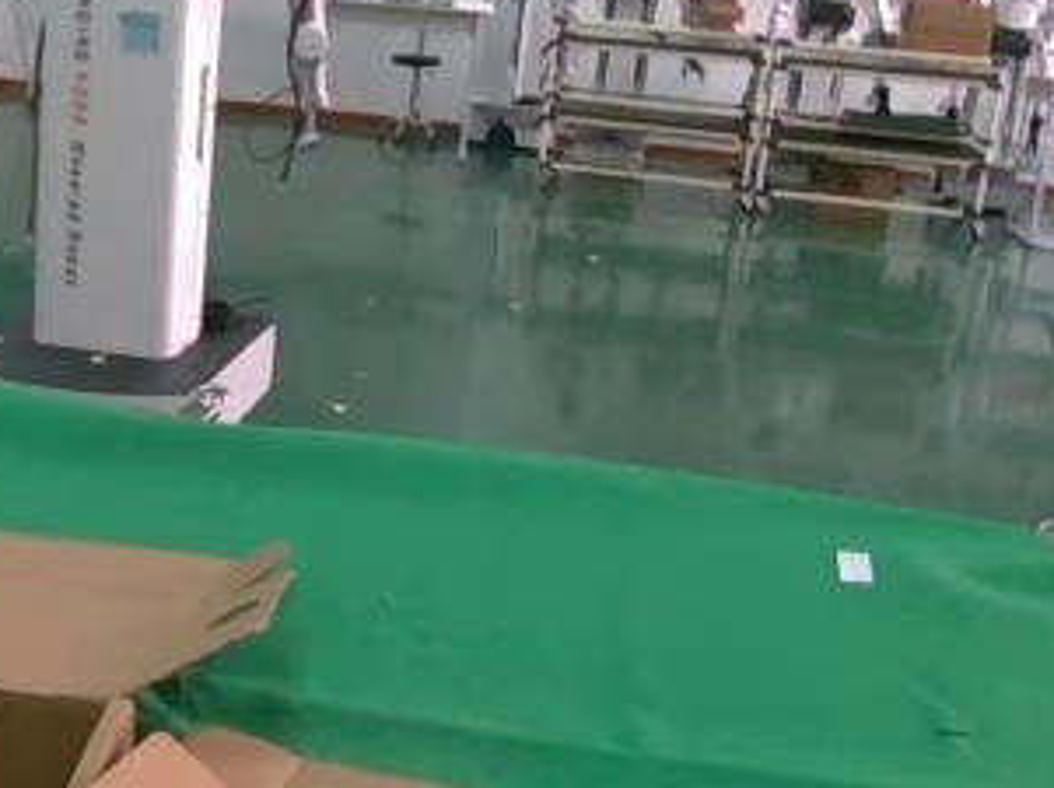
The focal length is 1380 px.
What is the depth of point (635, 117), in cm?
613.2
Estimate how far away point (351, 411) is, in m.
3.25
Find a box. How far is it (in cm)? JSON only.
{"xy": [943, 26], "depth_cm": 582.6}
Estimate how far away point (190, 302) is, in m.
2.73
